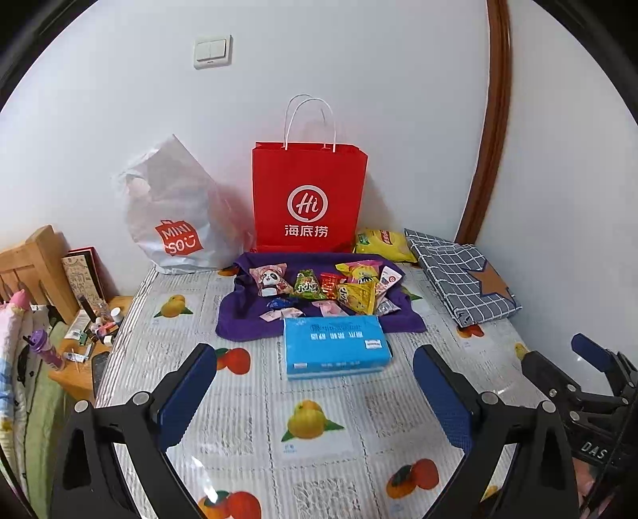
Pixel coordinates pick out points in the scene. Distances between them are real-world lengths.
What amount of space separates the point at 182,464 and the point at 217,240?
42.8 cm

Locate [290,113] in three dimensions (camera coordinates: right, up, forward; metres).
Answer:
(-0.056, 0.385, 0.480)

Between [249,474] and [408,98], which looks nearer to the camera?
[249,474]

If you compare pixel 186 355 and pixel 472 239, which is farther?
pixel 472 239

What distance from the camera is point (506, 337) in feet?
1.426

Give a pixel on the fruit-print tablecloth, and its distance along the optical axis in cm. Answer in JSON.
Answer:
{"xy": [319, 430], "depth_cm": 29.3}

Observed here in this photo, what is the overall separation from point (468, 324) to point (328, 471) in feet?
1.309

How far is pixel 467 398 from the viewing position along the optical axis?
66 millimetres

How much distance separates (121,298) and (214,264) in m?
0.492

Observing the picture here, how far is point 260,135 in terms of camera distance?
50.2cm

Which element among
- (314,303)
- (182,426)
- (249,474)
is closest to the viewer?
(182,426)

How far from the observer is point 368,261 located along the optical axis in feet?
1.705

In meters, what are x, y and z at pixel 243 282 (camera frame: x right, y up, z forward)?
(-0.145, -0.010, 0.484)

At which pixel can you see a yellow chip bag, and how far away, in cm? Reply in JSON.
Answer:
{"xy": [382, 244], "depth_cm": 62.2}

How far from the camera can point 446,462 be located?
24.3 cm

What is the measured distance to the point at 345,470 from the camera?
0.246 m

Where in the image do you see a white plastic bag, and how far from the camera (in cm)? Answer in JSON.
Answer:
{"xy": [175, 223], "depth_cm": 43.0}

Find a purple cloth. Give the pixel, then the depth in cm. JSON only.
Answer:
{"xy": [239, 319], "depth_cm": 39.4}

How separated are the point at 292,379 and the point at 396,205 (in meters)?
0.562

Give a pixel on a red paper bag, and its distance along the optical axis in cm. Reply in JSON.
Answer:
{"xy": [308, 199], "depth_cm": 49.7}

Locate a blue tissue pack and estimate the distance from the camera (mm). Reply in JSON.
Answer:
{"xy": [335, 345], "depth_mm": 346}

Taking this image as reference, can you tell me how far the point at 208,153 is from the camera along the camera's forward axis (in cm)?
50.3

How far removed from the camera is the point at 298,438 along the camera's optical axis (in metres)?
0.280
